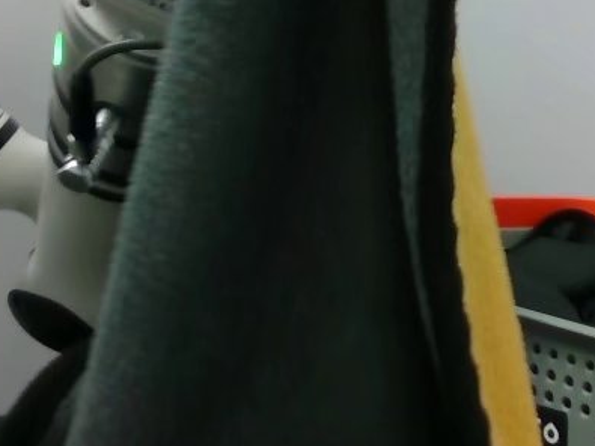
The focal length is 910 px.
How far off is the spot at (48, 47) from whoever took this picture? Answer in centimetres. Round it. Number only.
66
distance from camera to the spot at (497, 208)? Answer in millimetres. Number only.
659
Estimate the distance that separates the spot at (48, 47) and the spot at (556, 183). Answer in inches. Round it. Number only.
17
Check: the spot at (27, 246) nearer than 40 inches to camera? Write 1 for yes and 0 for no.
1
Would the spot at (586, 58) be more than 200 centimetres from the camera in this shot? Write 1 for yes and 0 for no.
0
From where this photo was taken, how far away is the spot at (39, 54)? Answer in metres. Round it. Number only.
0.66
